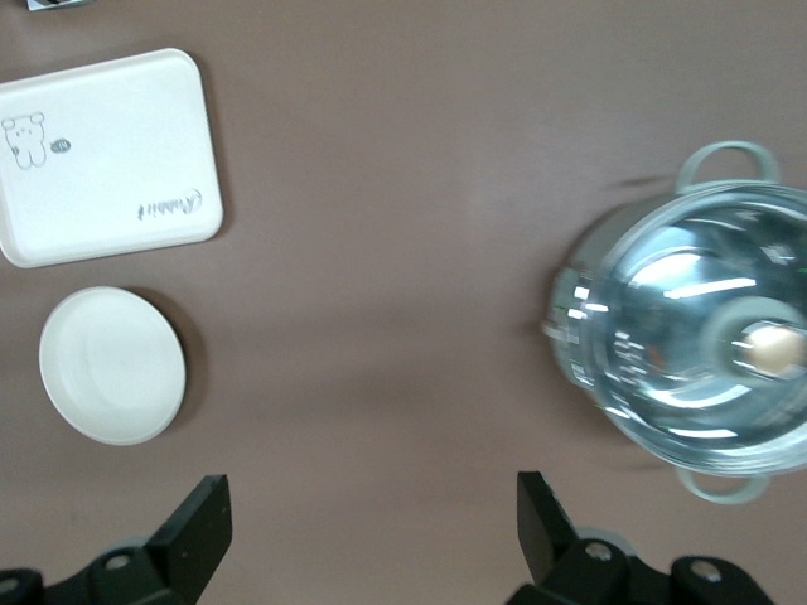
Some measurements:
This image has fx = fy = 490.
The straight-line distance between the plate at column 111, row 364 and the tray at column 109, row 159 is 25.7 cm.
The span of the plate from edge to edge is 20.5 cm.
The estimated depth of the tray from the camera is 58.4 cm.
